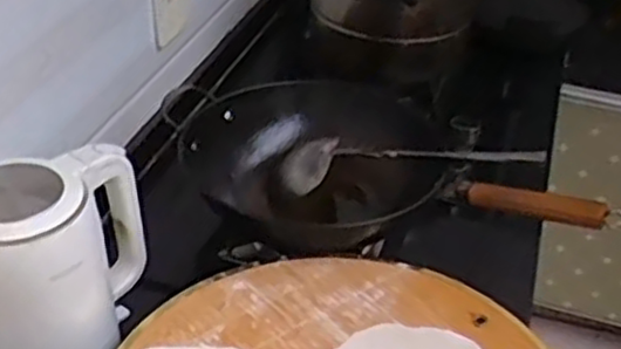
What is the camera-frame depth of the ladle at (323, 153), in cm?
100.8
